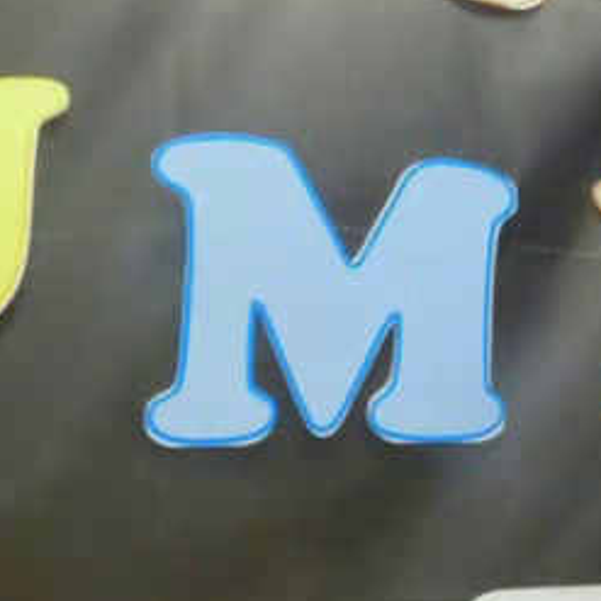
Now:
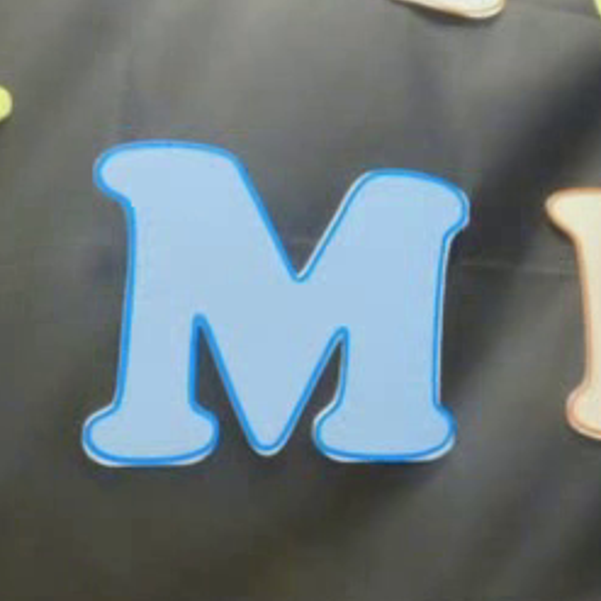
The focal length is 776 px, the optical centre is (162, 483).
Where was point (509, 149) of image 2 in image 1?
[555, 138]
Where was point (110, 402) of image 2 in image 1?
[171, 386]
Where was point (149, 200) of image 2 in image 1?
[206, 191]
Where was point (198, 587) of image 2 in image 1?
[257, 566]
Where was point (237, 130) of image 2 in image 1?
[289, 121]
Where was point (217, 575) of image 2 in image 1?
[275, 554]
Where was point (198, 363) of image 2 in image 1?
[256, 347]
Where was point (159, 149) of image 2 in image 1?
[214, 141]
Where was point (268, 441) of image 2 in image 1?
[324, 423]
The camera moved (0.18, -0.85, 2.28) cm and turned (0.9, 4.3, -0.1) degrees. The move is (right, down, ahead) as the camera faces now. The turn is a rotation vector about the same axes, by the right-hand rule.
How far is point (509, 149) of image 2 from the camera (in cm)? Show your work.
Same point in image 1: (555, 138)
Lens distortion: too large to triangulate
Depth ≈ 67.9 cm
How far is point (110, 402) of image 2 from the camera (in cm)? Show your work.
Same point in image 1: (171, 386)
Lens distortion: too large to triangulate
Depth ≈ 67.0 cm
